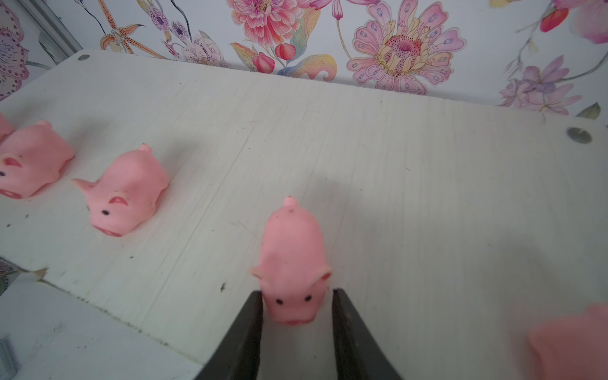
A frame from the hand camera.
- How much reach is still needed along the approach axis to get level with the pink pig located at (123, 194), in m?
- 0.030 m.
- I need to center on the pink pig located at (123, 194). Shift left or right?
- Left.
